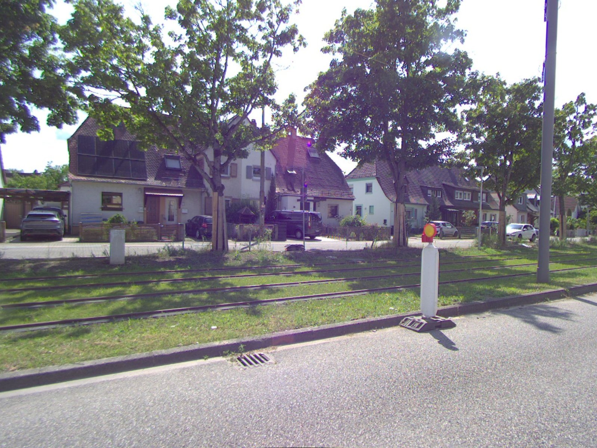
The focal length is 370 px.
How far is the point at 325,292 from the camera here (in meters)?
7.81

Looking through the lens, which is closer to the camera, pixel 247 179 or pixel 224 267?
pixel 224 267

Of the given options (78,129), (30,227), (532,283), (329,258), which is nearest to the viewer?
(532,283)

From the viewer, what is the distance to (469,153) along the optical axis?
27395 mm

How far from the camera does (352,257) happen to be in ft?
48.2

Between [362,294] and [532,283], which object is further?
[532,283]

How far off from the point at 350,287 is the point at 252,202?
19.6 metres

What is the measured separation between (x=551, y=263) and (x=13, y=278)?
686 inches

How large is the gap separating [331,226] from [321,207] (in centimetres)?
507

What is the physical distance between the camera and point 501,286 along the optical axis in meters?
8.18

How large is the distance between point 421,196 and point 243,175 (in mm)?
22402

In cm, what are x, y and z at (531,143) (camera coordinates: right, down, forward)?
(1588, -530, 2495)

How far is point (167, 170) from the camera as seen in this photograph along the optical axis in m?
27.5

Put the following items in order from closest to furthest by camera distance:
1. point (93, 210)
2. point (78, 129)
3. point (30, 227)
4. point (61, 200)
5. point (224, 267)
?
point (224, 267) < point (30, 227) < point (93, 210) < point (78, 129) < point (61, 200)

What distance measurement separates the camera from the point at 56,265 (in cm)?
1035

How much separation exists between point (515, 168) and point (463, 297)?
22.0 m

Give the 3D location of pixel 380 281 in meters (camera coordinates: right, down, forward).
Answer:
(2.08, 1.41, 9.36)

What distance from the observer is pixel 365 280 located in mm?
9368

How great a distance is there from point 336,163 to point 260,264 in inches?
1072

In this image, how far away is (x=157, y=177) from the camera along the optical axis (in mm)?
26567

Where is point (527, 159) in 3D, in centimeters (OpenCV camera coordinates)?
(1621, -436, 2585)

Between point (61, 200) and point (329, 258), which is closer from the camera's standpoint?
point (329, 258)

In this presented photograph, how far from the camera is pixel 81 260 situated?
10.9 m
